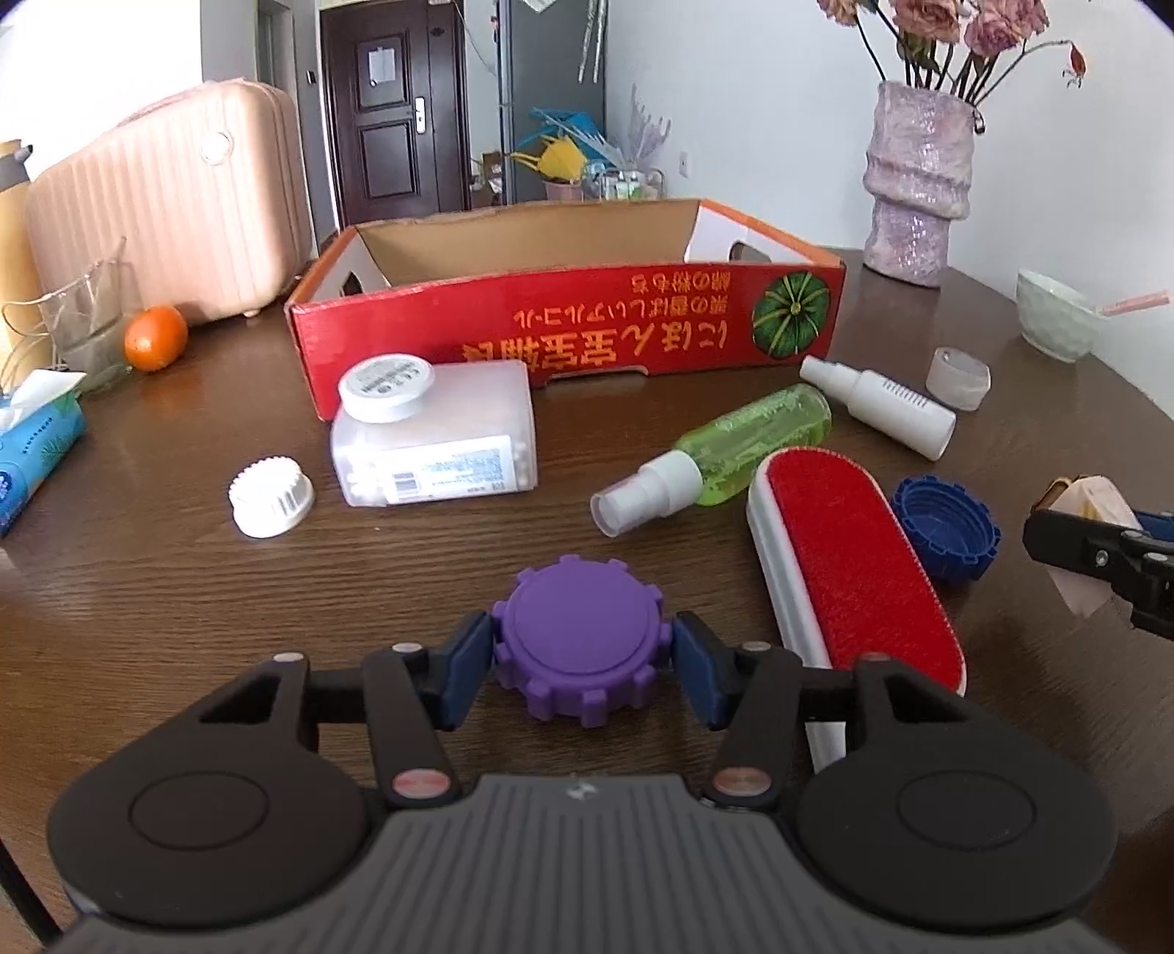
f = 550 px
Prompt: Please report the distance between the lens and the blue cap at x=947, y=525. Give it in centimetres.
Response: Depth: 19.9 centimetres.

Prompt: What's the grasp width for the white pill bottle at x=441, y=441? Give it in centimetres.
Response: Around 5.8 centimetres across.

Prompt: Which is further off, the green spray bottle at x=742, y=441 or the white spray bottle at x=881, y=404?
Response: That's the white spray bottle.

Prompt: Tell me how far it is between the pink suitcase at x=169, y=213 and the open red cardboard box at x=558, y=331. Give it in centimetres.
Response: Around 40.4 centimetres.

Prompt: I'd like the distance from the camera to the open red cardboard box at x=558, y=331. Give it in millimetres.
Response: 285 millimetres.

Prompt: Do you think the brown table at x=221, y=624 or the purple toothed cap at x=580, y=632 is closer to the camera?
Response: Closer: the purple toothed cap

